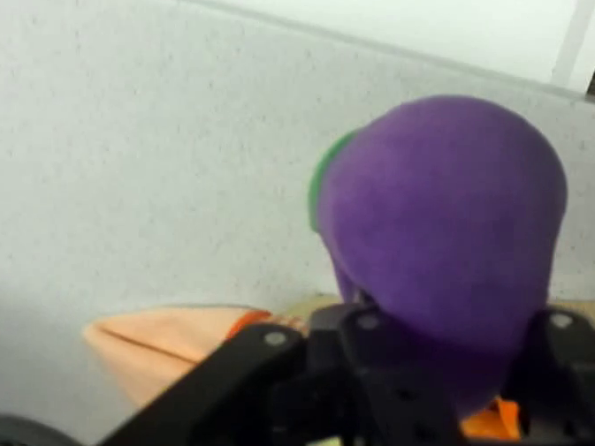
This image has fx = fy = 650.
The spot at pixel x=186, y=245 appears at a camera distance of 18.2 inches.
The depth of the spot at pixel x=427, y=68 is 14.4 inches.
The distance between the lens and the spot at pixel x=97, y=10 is 16.4 inches.
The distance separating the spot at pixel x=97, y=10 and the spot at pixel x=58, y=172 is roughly 4.8 inches.
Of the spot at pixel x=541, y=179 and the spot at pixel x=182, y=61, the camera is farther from the spot at pixel x=182, y=61.
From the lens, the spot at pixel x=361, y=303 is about 5.4 inches away.
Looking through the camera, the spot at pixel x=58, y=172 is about 18.5 inches away.
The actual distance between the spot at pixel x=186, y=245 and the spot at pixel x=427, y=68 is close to 8.2 inches.
